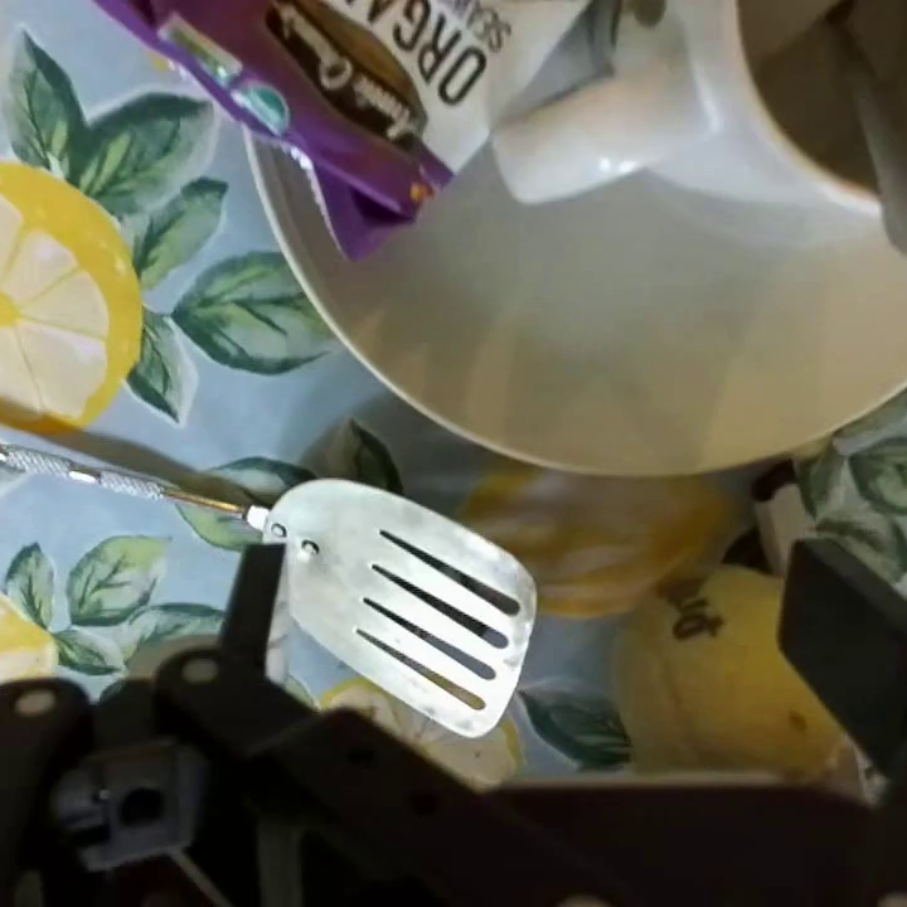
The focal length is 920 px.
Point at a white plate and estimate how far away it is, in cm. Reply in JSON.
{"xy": [644, 329], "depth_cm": 27.0}
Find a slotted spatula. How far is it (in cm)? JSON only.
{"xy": [408, 593], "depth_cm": 28.2}
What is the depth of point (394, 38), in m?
0.20
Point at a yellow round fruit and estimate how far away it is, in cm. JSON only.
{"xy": [5, 272], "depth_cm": 26.8}
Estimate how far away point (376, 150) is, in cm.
20.0
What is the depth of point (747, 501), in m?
0.29
